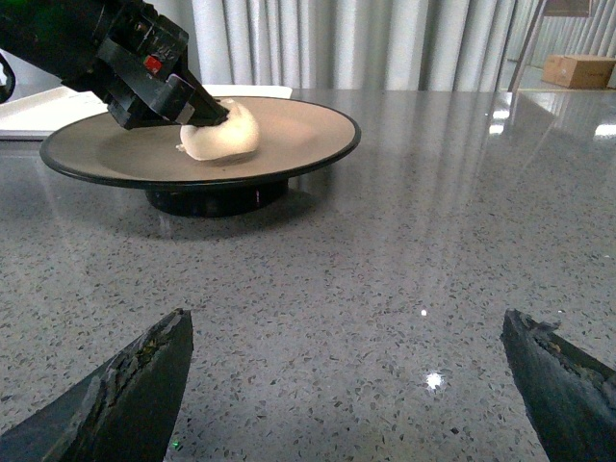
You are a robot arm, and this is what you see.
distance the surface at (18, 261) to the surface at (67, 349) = 9.3 cm
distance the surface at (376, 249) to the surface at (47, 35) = 21.7 cm
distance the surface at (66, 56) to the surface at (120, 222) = 10.4 cm
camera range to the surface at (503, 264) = 22.0 cm
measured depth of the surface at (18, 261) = 22.2 cm
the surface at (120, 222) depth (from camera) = 26.2 cm
